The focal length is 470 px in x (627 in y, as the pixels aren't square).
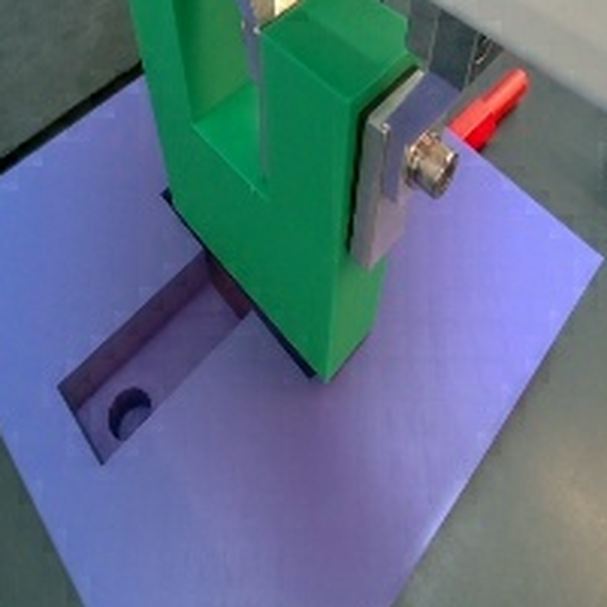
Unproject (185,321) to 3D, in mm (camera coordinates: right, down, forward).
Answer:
(-56, 6, 225)

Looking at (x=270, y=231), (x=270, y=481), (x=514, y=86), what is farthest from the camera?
(x=514, y=86)

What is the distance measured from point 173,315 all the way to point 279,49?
13.6cm

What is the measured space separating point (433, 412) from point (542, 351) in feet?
0.17

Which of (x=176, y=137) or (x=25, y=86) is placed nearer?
(x=176, y=137)

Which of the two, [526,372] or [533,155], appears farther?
[533,155]

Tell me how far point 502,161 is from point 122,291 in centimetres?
25.1

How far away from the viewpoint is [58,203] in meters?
0.23

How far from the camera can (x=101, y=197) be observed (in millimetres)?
229

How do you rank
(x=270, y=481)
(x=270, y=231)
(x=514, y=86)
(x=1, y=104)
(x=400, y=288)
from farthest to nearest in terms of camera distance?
1. (x=514, y=86)
2. (x=1, y=104)
3. (x=400, y=288)
4. (x=270, y=481)
5. (x=270, y=231)

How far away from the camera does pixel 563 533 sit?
0.22 meters

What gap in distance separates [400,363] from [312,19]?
114 millimetres

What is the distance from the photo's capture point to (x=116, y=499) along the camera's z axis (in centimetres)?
17.1

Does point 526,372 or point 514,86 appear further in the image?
point 514,86

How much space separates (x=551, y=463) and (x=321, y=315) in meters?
0.15

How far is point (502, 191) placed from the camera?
235mm

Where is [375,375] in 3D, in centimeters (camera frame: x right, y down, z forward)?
(2.9, 2.2, 19.3)

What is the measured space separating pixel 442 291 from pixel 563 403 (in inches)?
3.70

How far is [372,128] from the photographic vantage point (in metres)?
0.10

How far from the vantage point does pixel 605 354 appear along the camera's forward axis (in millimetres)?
260

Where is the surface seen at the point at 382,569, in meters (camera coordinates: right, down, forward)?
(0.027, 0.068, 0.163)

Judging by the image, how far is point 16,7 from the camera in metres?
0.30

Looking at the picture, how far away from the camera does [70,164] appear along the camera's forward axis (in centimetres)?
23.6
